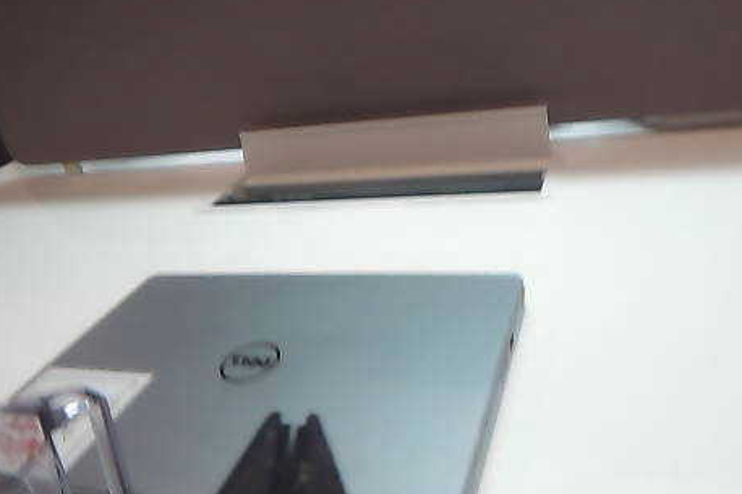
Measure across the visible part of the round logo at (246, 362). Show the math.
True span ≈ 4.2 cm
Endpoints: (219, 376), (278, 346)
Span in the image = √((278 - 219)² + (376 - 346)²) = 66 px
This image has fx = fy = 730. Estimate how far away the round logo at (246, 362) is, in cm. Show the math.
Depth = focal length · true span / span in the image = 730 · 4.2 / 66 = 46.5 cm
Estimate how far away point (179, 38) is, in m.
0.903
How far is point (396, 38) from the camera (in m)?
0.803
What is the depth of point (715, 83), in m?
0.719
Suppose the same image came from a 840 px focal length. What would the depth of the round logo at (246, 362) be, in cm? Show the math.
Depth = focal length · true span / span in the image = 840 · 4.2 / 66 = 53.5 cm
